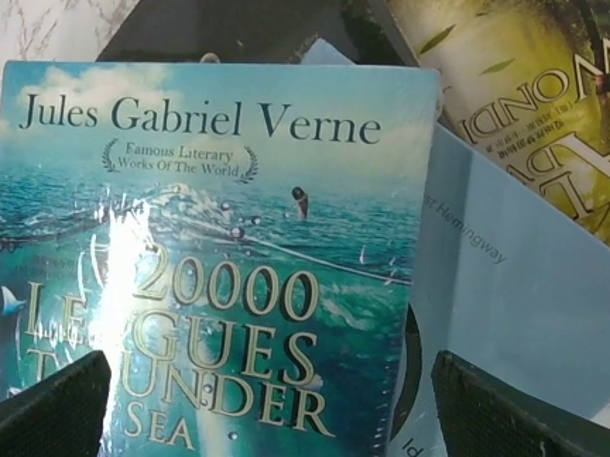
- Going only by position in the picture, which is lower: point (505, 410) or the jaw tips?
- In the picture, point (505, 410) appears lower than the jaw tips.
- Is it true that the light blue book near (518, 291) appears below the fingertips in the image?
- No.
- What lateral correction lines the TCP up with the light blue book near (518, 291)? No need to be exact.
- Something like 8 centimetres to the right.
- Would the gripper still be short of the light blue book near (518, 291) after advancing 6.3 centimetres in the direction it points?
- No
